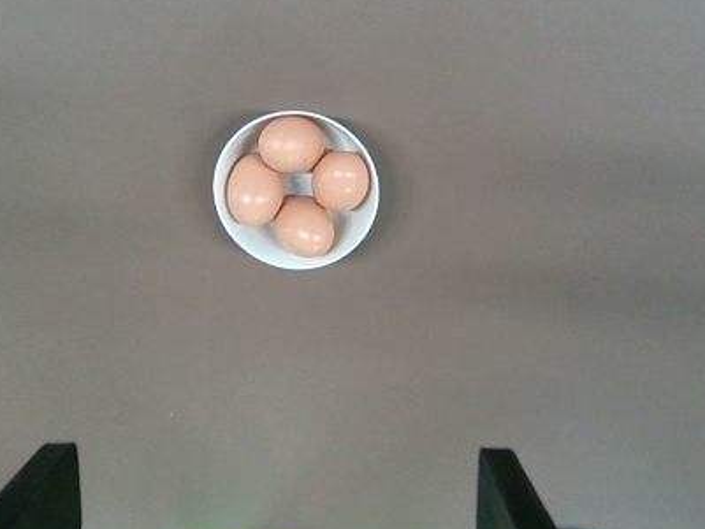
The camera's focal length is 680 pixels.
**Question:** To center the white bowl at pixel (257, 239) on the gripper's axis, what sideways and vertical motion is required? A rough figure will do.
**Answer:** 39 mm left; 2 mm up

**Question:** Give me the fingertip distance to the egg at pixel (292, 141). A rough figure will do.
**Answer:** 325 mm

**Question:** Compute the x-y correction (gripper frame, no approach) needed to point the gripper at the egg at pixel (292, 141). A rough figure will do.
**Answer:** 12 mm left; 75 mm up

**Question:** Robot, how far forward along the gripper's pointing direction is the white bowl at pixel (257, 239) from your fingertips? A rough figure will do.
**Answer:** 344 mm

